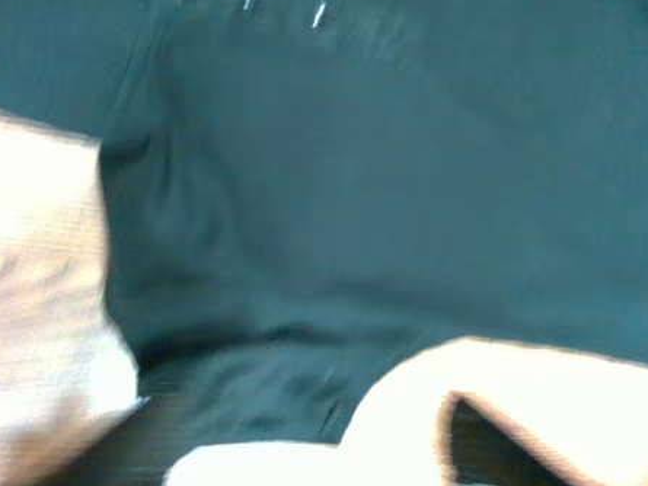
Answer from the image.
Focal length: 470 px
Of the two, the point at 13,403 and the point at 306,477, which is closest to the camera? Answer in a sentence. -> Of the point at 13,403 and the point at 306,477, the shallower in depth is the point at 13,403.
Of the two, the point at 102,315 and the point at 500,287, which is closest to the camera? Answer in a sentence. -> Of the point at 102,315 and the point at 500,287, the shallower in depth is the point at 102,315.
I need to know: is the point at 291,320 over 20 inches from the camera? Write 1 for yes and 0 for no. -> 0
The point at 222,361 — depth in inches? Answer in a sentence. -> Measured from the camera, the point at 222,361 is 11.9 inches away.
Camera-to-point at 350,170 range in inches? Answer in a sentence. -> The point at 350,170 is at a depth of 11.5 inches.
